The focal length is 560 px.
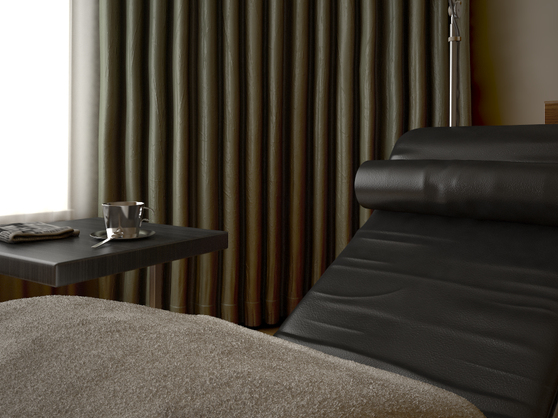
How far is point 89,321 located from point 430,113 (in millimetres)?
1861

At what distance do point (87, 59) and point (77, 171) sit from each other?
46 cm

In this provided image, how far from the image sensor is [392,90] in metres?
2.22

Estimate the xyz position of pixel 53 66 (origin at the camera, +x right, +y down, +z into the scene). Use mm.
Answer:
(-867, -544, 2080)

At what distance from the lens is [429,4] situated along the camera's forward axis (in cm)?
222

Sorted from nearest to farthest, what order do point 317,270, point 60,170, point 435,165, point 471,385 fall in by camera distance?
point 471,385
point 435,165
point 60,170
point 317,270

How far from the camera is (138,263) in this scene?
46.8 inches

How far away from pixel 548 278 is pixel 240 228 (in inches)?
54.2

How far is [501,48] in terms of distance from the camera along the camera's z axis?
2.33m

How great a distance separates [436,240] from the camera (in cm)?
132

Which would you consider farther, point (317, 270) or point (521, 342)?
point (317, 270)

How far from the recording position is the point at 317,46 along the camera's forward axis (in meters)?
2.23

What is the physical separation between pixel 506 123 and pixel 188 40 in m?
1.38

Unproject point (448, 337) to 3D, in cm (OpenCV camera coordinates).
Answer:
(32, 24, 107)

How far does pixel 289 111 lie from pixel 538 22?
1.09 meters

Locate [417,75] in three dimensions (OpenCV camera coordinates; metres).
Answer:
(0.56, -0.54, 2.20)

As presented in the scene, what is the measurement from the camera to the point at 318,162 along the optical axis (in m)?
2.29

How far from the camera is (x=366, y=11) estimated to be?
2.20m

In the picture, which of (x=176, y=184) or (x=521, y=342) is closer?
(x=521, y=342)

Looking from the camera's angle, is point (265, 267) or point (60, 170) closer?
point (60, 170)

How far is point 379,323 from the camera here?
3.80 feet

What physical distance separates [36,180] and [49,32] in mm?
564

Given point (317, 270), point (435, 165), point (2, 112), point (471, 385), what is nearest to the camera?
point (471, 385)
